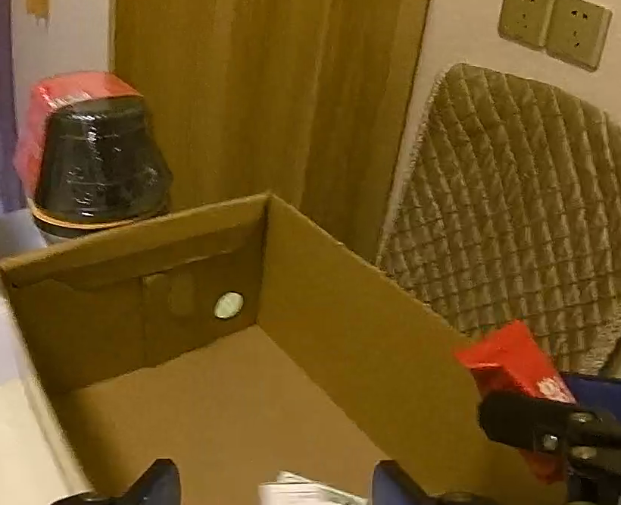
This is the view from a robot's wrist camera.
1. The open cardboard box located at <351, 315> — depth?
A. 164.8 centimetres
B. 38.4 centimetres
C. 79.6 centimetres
B.
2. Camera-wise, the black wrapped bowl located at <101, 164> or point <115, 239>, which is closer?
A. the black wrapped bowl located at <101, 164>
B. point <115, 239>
B.
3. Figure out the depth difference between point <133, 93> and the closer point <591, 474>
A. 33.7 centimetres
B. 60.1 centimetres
A.
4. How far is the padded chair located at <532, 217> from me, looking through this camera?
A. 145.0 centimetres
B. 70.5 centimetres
B.
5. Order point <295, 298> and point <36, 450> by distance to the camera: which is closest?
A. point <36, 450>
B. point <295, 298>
A.
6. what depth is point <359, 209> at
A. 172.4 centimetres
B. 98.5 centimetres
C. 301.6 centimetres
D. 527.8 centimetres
B.
